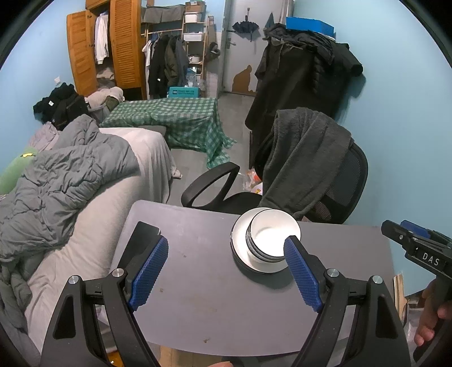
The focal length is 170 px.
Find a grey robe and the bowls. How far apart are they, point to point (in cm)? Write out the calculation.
Grey robe: at (305, 152), depth: about 54.9 cm
Bowls: at (268, 240), depth: about 34.7 cm
Offset across the image: about 30.0 cm
Depth offset = 54.9 - 34.7 = 20.2 cm
Total distance = sqrt(offset across the image^2 + depth offset^2) = sqrt(30.0^2 + 20.2^2) = 36.2 cm
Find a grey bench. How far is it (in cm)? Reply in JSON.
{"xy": [203, 296], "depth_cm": 33.6}
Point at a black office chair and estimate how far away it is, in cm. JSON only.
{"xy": [350, 180], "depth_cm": 48.0}
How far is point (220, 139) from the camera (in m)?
1.605
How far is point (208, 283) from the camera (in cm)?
35.7
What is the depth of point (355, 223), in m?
0.687
